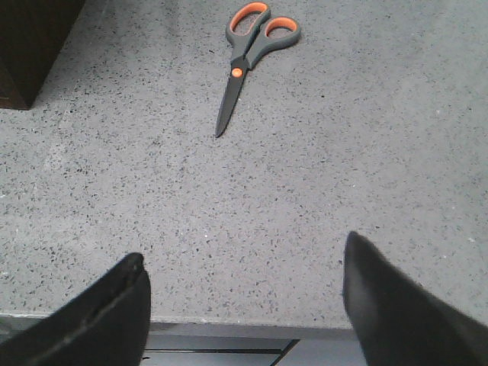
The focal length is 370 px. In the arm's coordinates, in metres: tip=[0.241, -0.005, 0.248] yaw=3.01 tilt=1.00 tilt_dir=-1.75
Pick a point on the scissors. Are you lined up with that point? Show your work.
Scissors: pixel (253, 45)
Going straight down, the gripper lands at: (238, 365)
Offset right in the image ≈ 0.017 m
Offset up in the image ≈ 0.300 m
Image right, in the arm's axes = (cos(yaw), sin(yaw)) = (cos(3.01), sin(3.01)) = (-0.991, 0.131)
Image up, in the arm's axes = (-sin(yaw), cos(yaw)) = (-0.131, -0.991)
Move = offset right × image right + offset up × image up = 0.017 × (-0.991, 0.131) + 0.300 × (-0.131, -0.991) = (-0.056, -0.295) m
New position = tip + move = (0.241, -0.005) + (-0.056, -0.295) = (0.185, -0.300) m
Distance to move = √((-0.056)² + (-0.295)²) = 0.300 m
Lined up (within 0.02 m)? 0.300 ≥ 0.02, so no
